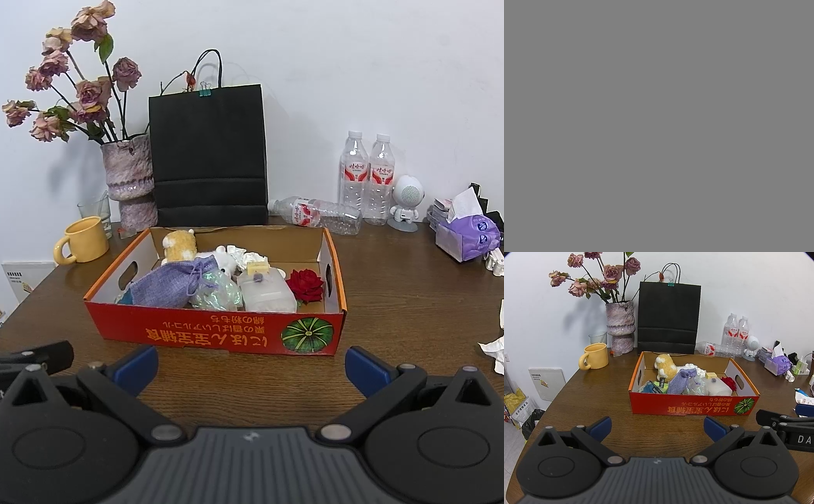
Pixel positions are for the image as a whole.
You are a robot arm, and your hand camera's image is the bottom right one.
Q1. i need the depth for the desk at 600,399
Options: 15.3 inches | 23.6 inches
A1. 15.3 inches

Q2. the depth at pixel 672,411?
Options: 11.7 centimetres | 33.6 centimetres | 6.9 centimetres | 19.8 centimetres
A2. 33.6 centimetres

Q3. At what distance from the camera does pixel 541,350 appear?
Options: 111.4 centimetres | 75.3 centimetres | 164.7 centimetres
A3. 75.3 centimetres

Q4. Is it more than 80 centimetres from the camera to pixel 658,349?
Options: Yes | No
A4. No

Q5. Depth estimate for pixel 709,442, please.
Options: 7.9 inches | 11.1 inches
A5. 11.1 inches

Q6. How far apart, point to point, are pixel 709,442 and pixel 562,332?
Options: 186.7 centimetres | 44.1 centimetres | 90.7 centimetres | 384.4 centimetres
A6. 90.7 centimetres

